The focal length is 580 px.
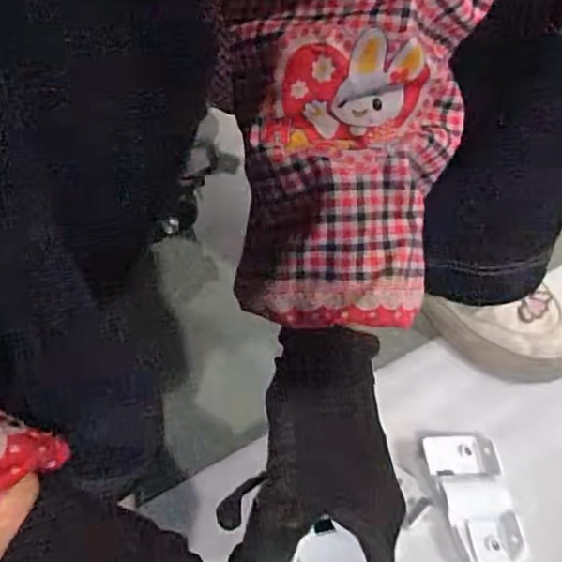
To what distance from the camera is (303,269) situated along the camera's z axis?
26.7 centimetres

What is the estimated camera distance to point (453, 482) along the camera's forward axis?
455mm

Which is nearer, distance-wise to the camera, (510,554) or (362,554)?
(362,554)

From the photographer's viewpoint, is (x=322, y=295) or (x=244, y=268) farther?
(x=244, y=268)

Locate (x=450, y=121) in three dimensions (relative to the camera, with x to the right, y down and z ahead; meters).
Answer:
(0.085, -0.080, 0.288)

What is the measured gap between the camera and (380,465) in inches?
11.25

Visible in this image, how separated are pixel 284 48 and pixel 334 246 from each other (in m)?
0.093

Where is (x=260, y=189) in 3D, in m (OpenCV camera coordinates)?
(-0.010, -0.046, 0.291)

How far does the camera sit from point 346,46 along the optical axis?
249mm

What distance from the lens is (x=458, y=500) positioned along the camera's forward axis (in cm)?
44.8

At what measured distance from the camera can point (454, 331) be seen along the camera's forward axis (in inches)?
20.80

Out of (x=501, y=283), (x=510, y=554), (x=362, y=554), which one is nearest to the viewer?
(x=362, y=554)

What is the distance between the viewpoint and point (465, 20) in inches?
11.04

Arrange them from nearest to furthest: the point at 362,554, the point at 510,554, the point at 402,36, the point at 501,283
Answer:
the point at 402,36
the point at 362,554
the point at 510,554
the point at 501,283

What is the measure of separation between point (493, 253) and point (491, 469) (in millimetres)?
170

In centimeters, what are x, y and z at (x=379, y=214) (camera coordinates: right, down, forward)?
(4.4, -3.0, 26.2)

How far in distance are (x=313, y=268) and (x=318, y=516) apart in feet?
0.395

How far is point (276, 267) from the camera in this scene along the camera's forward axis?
0.888ft

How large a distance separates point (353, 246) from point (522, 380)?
12.77 inches

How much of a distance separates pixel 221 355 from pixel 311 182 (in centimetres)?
29.9

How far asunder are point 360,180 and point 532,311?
0.992ft

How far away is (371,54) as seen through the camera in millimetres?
250

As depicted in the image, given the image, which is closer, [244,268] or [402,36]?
[402,36]
